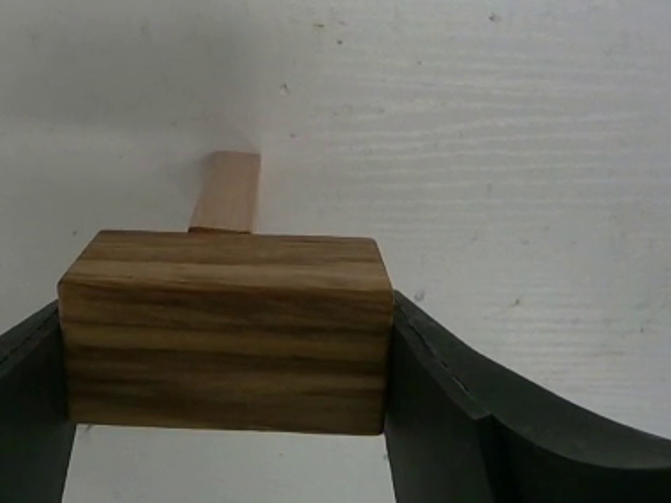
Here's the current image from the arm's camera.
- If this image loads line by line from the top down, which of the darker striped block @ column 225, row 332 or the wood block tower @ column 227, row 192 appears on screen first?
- The wood block tower
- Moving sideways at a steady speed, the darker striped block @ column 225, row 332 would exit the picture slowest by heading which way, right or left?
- Right
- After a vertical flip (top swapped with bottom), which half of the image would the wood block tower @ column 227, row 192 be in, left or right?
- Left
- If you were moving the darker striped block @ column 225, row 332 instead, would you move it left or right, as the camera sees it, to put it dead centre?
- Right
